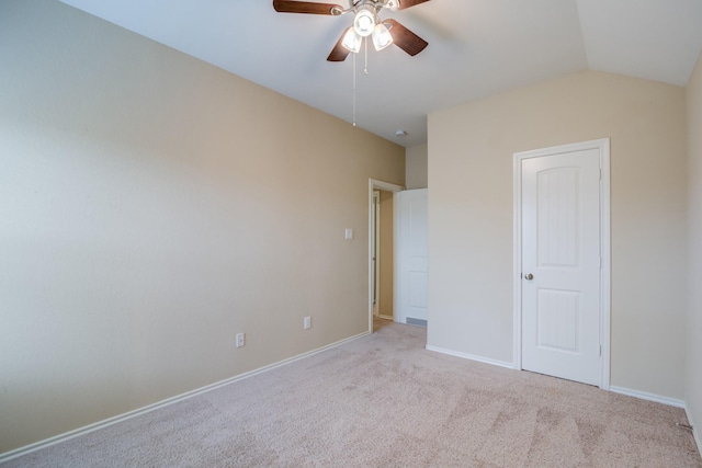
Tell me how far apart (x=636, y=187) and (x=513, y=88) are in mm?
1317

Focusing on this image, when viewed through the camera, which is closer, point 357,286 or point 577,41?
point 577,41

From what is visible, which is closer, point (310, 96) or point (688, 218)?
point (688, 218)

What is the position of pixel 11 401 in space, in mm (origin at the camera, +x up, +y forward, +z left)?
(-920, 1729, 1861)

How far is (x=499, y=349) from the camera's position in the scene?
9.98ft

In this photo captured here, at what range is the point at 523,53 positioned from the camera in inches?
93.6

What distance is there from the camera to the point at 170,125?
7.64 feet

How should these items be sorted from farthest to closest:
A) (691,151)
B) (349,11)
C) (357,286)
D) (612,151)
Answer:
(357,286) > (612,151) > (691,151) > (349,11)

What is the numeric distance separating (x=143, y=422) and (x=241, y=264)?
4.12 ft

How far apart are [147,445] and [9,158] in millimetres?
1792

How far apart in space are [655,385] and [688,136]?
180 cm

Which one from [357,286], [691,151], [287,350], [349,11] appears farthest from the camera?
[357,286]

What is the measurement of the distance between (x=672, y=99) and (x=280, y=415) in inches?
142

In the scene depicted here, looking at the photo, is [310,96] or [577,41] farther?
[310,96]

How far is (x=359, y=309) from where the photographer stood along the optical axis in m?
3.95

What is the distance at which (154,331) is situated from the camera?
224cm

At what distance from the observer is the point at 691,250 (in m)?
2.04

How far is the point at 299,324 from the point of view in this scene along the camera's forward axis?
10.6ft

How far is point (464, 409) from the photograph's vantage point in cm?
223

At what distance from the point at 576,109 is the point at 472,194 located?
42.8 inches

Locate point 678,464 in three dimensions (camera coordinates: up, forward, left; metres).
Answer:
(-1.24, 1.70, -1.76)

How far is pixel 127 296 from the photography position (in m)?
2.12

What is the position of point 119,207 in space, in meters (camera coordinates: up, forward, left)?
(0.17, 2.09, 1.54)
